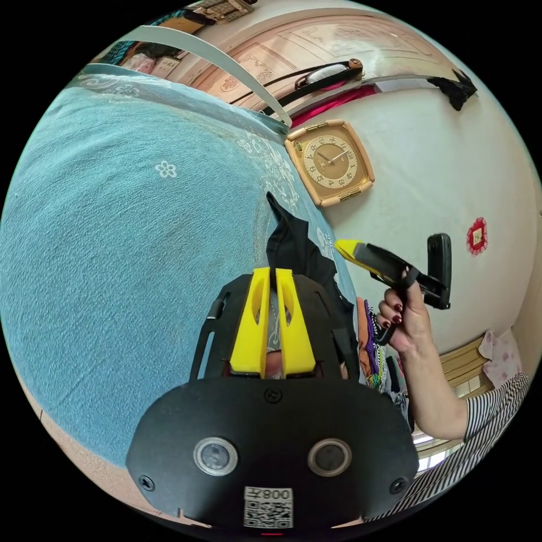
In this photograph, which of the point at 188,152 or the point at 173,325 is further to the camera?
the point at 188,152

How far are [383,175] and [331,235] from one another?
467mm

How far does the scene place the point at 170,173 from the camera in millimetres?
122

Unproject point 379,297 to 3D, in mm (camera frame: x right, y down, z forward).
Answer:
(792, 161, 1026)

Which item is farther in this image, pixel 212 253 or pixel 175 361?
pixel 212 253

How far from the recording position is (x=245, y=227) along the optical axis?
207mm

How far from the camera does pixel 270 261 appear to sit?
0.222m

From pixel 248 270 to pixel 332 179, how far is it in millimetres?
739

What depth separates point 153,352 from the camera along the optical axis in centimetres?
7.9

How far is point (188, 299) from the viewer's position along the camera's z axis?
114mm

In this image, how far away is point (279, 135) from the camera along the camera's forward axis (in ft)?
1.806

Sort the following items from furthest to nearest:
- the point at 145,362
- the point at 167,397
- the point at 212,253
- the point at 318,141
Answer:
the point at 318,141
the point at 212,253
the point at 145,362
the point at 167,397

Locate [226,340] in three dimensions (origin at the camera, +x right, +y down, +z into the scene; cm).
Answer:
(-2.3, 3.1, 7.1)

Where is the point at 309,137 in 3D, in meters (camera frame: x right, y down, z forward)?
(0.173, -0.660, 0.571)

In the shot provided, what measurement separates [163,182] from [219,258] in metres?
0.097

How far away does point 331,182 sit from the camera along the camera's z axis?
66.8cm

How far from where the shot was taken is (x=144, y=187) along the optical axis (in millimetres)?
97

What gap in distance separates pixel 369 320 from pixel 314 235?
2.289 ft

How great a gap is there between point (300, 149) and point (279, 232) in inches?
24.87

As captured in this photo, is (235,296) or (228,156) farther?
(228,156)

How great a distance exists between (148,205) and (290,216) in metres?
0.274

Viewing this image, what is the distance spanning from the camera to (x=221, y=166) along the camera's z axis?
196mm

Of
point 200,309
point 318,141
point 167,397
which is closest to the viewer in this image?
point 167,397
